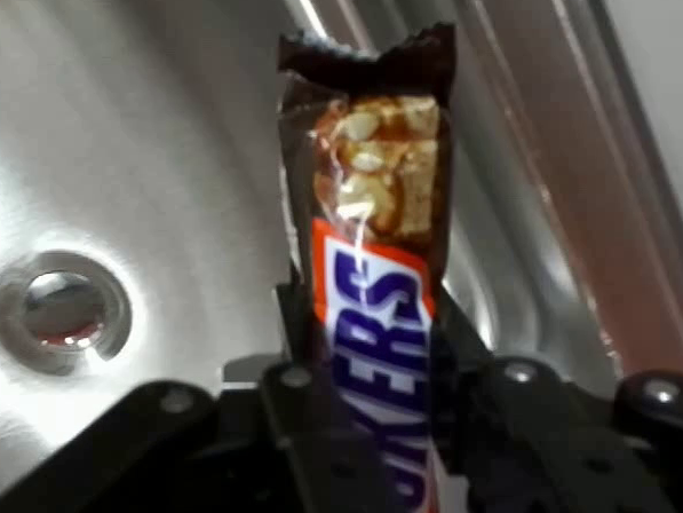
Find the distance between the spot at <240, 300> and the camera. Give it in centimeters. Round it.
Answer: 39 cm.
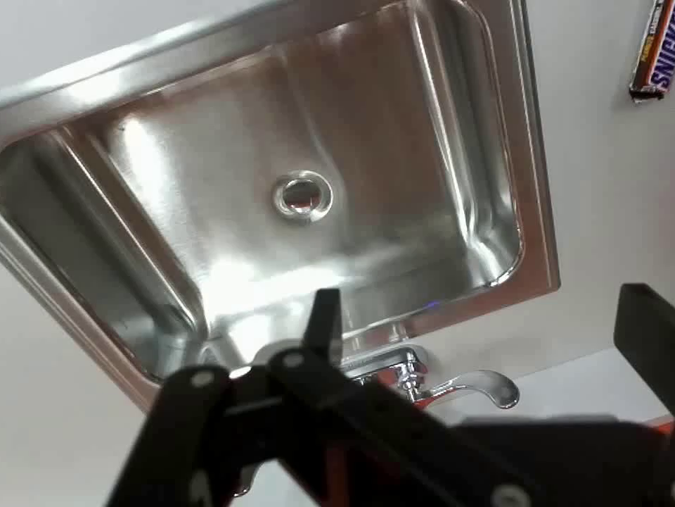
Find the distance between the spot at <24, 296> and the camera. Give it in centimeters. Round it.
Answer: 51 cm.
